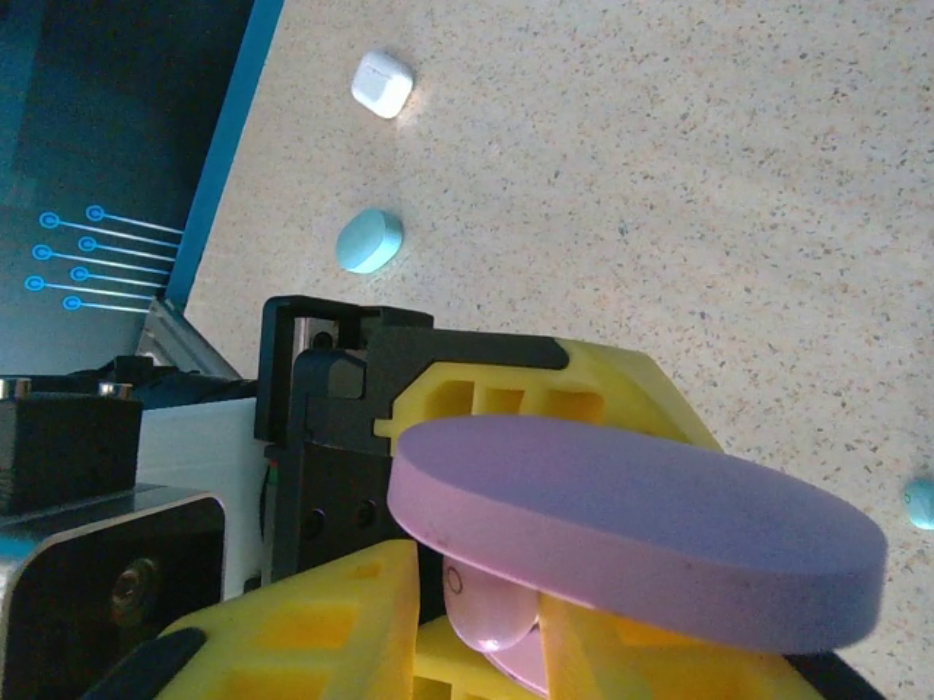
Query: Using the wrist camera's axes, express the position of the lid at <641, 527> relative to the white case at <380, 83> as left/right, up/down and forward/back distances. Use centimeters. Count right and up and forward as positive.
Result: [+8.8, -23.5, -39.9]
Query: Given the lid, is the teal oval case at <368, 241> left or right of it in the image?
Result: left
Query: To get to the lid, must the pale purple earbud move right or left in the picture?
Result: right
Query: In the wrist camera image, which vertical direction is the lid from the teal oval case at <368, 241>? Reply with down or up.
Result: down
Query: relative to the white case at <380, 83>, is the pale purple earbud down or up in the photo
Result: down
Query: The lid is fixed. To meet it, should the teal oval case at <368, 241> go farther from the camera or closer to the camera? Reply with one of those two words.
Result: closer
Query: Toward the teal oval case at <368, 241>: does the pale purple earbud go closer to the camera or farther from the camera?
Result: farther
